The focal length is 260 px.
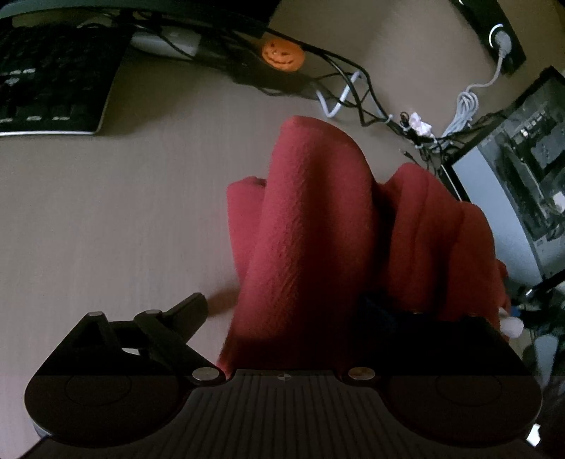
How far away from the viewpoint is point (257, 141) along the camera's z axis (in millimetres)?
244

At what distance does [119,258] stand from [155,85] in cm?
18.8

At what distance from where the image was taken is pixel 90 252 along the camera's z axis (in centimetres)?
12.3

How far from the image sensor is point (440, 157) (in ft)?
1.619

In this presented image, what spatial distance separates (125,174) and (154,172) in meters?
0.023

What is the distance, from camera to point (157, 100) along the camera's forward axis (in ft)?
0.678

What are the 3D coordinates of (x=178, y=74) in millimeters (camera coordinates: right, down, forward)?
(-122, -174, 241)

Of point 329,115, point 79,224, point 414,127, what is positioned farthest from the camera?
point 414,127

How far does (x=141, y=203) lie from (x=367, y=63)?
0.382 meters

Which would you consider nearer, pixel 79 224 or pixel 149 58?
pixel 79 224

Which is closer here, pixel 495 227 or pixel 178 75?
pixel 178 75

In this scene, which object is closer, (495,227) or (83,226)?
(83,226)

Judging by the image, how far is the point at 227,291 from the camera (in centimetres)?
15.8

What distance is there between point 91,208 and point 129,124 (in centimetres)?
8.6

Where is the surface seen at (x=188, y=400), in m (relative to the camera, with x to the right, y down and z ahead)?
(-0.022, 0.039, 0.046)

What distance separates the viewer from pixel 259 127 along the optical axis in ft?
0.845

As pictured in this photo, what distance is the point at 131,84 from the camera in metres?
0.200

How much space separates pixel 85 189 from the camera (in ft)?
0.451

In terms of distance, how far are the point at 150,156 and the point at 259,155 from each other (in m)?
0.099

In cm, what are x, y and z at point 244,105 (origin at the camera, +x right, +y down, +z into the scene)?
(-4.6, -13.6, 26.7)

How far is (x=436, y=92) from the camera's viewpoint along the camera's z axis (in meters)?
0.393

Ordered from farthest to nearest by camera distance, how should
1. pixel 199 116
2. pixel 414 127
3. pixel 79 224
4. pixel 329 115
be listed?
pixel 414 127 > pixel 329 115 > pixel 199 116 > pixel 79 224

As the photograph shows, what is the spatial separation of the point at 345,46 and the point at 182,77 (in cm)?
24.0
